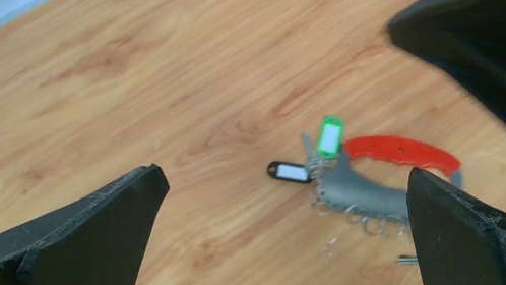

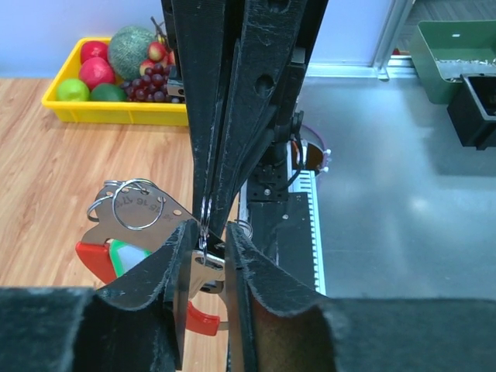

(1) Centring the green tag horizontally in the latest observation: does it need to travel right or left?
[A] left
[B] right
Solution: B
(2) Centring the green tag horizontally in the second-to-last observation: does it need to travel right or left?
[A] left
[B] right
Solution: A
